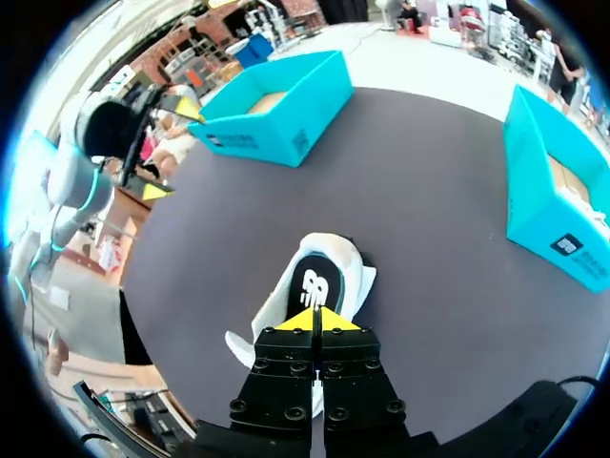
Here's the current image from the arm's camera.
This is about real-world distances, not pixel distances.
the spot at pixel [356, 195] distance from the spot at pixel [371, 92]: 34.1 cm.
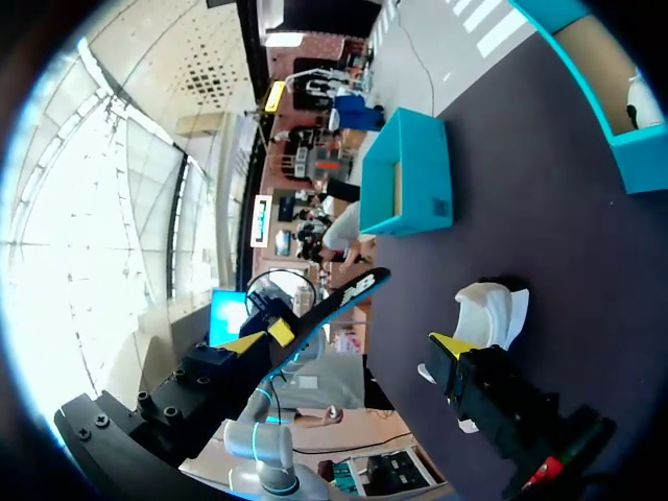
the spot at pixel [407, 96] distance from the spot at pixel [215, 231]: 615.3 cm.
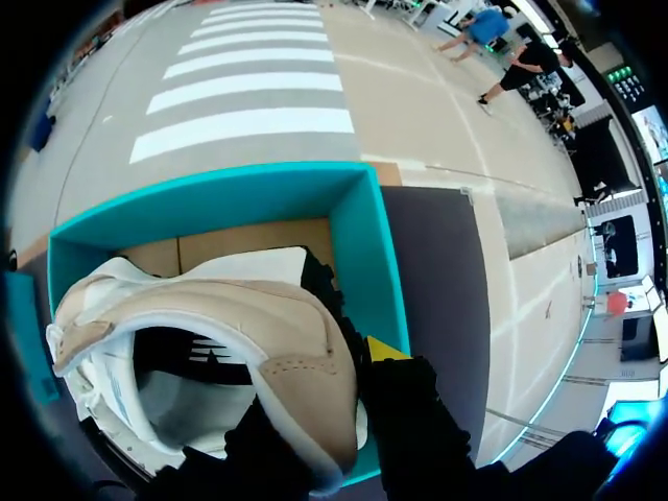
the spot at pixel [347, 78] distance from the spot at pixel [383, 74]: 41.5 cm.
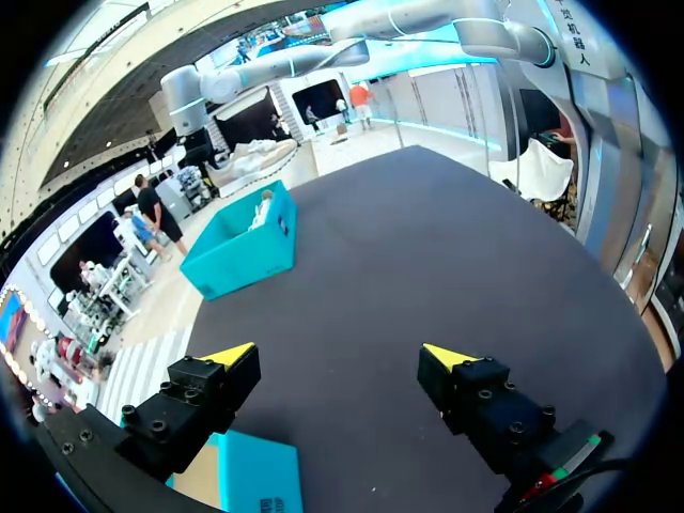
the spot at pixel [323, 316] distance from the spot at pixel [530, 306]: 36.9 cm.
